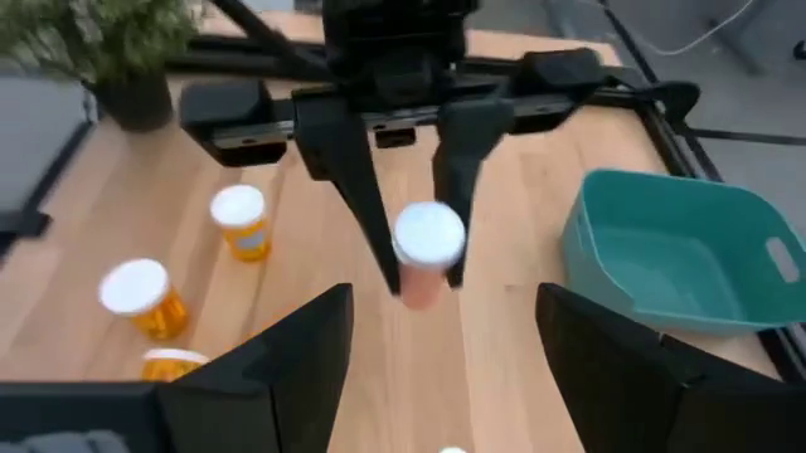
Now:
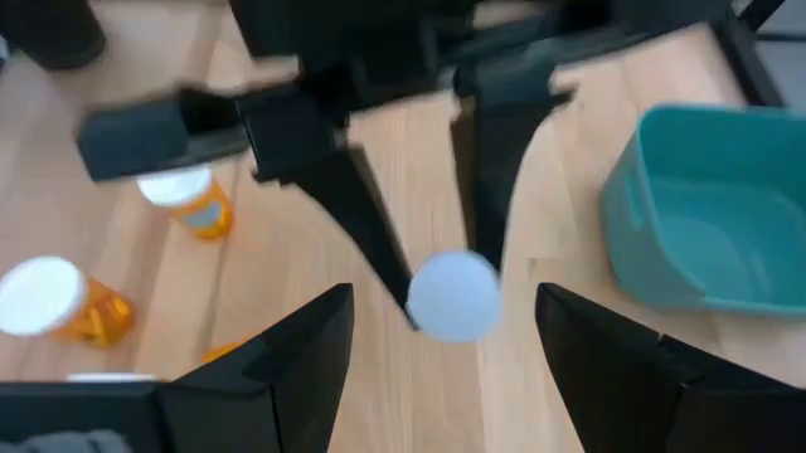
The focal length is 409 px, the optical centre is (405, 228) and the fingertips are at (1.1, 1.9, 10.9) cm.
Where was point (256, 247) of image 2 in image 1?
[287, 270]
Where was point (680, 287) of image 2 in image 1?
[619, 297]
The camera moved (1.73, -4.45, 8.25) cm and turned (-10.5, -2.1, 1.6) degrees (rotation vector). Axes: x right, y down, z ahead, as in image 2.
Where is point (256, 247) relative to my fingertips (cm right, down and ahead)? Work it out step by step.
In image 1: (287, 270)
Lens distortion: small
Without the rotation = (287, 270) rotated by (10.5, 2.1, -1.6) degrees = (304, 198)
Disparity in y = 198 - 247 = -49 px
Pixels from centre = 198 - 228 = -30 px
Depth = (focal length × move down - pixels from centre × move ahead) / disparity = (409 × (-4.45) - (-30) × 8.25) / (-49) = (-1820.05 - (-247.5)) / (-49) = -1572.55 / (-49) = 32.1 cm
Right of the camera = (x - centre x) × depth / focal length = (256 - 405) × 32.1 / 409 = -11.7 cm
Down from the camera = (y - centre y) × depth / focal length = (247 - 228) × 32.1 / 409 = 1.5 cm
Offset = (right, down, depth) - fingertips = (-11.7, 1.5, 32.1) - (1.1, 1.9, 10.9) = (-12.8, -0.4, 21.2) cm
Between the fingers? no
